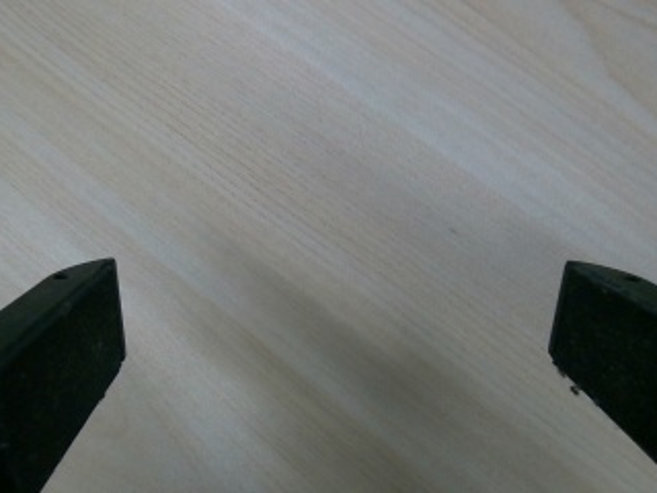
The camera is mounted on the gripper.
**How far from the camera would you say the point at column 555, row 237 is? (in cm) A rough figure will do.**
That's 14 centimeters.

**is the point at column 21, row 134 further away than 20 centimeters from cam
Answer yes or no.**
no

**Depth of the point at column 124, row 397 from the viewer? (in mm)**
134 millimeters or so.

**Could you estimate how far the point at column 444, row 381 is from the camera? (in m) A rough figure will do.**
The camera is 0.13 meters from the point at column 444, row 381.

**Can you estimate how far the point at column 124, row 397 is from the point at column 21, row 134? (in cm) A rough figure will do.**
Straight line: 10 centimeters.

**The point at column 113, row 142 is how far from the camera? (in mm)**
Its depth is about 146 millimeters.

